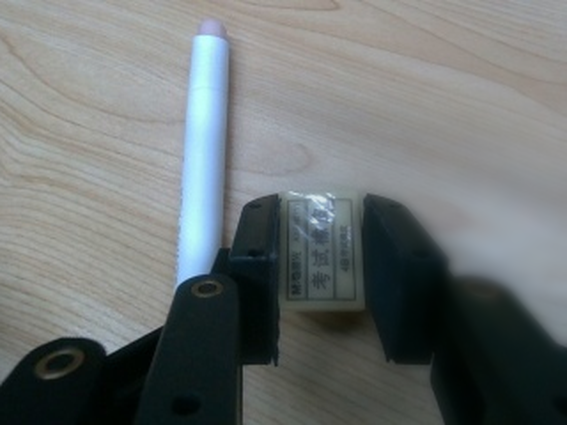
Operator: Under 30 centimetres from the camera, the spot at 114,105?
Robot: yes
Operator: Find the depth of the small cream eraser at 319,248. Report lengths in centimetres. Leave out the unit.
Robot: 9.2
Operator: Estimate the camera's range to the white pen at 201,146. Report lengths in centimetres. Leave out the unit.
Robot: 11.5
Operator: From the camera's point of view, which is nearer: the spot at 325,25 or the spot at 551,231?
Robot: spot at 551,231
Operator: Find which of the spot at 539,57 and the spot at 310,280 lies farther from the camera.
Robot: spot at 539,57
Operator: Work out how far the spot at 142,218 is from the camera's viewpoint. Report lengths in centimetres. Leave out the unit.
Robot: 12.0
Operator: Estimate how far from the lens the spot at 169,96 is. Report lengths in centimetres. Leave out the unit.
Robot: 13.5
